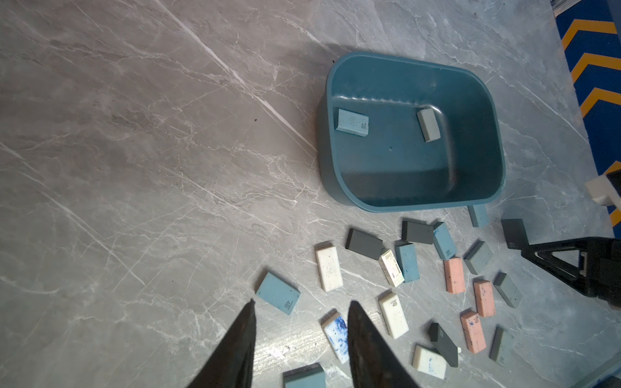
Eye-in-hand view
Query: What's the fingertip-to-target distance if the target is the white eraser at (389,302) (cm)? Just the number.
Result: 21.9
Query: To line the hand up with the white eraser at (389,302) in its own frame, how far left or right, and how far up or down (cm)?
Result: right: 10.6, then down: 15.0
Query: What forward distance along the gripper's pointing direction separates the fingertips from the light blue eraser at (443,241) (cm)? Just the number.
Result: 18.0
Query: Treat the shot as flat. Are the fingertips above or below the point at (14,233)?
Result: below
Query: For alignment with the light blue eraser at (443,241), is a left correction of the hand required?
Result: no
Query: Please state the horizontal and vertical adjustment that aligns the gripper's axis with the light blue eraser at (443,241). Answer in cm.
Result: right: 19.7, then down: 11.1
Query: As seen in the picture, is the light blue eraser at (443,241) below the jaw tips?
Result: no
